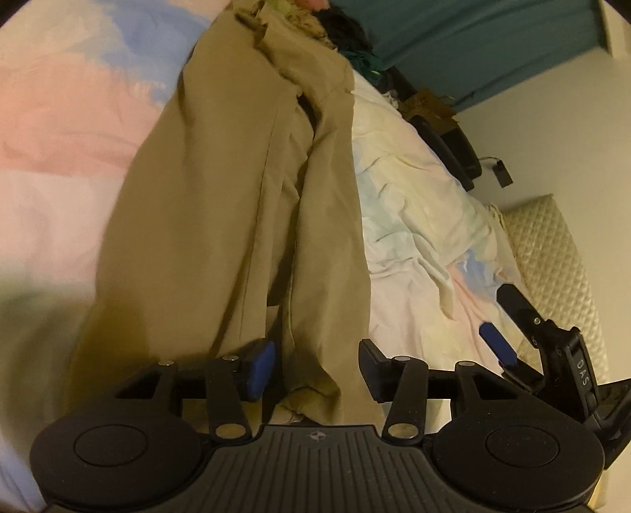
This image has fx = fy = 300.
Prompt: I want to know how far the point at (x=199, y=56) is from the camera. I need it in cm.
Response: Around 19.9 centimetres.

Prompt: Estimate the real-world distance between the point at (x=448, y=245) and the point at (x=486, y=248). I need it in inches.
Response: Around 13.4 inches.

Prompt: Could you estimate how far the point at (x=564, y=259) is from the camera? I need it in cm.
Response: Around 107.5 centimetres.

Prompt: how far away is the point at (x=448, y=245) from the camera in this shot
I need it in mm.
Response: Around 633 millimetres.

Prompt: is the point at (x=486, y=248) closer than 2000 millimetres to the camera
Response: Yes.

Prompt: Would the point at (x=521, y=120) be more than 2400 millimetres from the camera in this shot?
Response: No.

